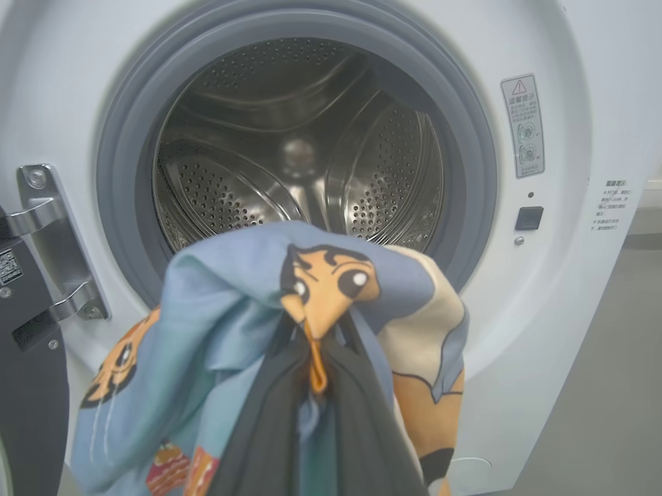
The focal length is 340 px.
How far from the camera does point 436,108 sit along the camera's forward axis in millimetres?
256

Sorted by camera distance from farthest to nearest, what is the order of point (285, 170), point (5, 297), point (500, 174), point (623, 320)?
point (623, 320)
point (285, 170)
point (500, 174)
point (5, 297)

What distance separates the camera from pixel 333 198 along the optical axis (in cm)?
63.7

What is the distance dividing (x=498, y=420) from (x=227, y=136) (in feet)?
1.86

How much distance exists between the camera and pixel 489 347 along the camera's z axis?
0.36 metres

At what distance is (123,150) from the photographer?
232mm

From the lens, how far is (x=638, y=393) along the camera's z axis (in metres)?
0.67

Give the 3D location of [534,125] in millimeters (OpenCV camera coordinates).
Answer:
(161, -98, 267)

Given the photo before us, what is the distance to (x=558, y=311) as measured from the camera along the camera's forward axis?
0.34 metres

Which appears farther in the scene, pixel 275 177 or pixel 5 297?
pixel 275 177

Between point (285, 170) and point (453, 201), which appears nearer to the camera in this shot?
point (453, 201)

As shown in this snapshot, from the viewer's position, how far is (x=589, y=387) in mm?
692

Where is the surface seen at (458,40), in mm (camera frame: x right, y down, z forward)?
(89, -145, 230)

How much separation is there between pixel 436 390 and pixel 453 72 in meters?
0.21

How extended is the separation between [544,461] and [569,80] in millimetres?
604

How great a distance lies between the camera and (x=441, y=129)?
273 millimetres

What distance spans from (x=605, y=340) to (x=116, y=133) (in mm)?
1038

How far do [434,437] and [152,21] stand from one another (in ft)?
0.91

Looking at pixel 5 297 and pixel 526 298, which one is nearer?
pixel 5 297

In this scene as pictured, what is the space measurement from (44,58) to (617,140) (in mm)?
415

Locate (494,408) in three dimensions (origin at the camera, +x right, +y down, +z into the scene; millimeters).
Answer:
(189, 186, 398)

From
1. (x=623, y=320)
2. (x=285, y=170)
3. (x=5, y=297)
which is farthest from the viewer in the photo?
(x=623, y=320)

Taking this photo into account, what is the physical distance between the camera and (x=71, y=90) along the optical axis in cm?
21.0
